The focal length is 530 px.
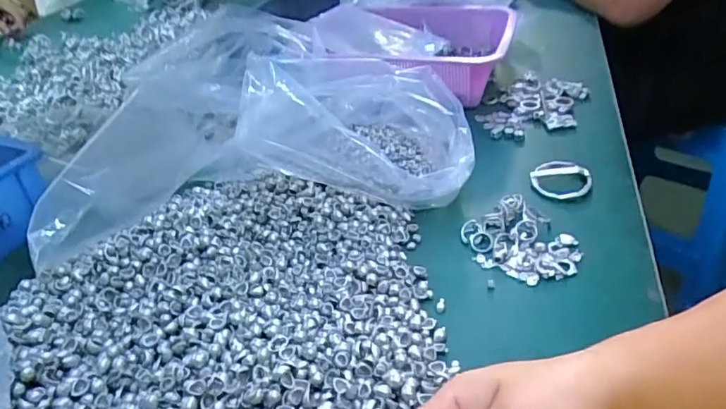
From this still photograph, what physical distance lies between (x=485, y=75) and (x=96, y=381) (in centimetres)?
50.6

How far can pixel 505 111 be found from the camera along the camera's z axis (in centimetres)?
65.3

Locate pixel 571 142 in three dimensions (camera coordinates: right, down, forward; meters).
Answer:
(0.235, -0.069, 0.594)

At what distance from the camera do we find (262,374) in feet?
1.203

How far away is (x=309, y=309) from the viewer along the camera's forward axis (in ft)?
1.404

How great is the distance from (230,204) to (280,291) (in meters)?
0.130

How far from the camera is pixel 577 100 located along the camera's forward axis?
2.129 feet

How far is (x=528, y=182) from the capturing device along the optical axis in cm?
56.0

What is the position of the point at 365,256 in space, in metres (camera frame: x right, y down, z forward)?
(0.002, 0.046, 0.466)

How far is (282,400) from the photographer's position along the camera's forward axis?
0.354 metres

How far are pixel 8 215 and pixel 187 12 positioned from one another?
74.8cm

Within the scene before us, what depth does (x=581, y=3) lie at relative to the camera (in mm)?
796

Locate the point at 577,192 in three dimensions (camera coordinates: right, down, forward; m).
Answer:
(0.212, -0.012, 0.522)

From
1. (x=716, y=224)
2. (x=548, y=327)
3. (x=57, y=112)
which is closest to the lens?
(x=548, y=327)

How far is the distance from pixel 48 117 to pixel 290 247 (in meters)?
0.427

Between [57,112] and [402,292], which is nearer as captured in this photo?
[402,292]

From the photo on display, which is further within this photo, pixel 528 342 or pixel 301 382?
pixel 528 342

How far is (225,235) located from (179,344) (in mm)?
118

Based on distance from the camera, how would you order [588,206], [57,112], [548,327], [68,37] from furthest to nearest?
1. [68,37]
2. [57,112]
3. [588,206]
4. [548,327]

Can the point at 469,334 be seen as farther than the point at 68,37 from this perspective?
No

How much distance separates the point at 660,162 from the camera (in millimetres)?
1205

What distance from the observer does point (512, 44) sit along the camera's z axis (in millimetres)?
695

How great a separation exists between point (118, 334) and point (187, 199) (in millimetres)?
156
